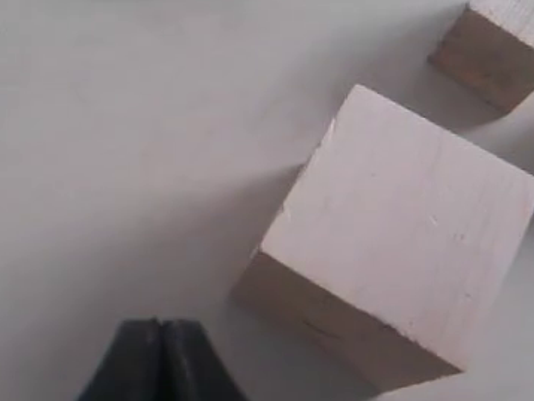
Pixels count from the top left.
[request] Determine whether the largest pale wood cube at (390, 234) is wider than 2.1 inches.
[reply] Yes
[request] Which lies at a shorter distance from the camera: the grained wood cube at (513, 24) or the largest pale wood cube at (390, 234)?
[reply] The largest pale wood cube
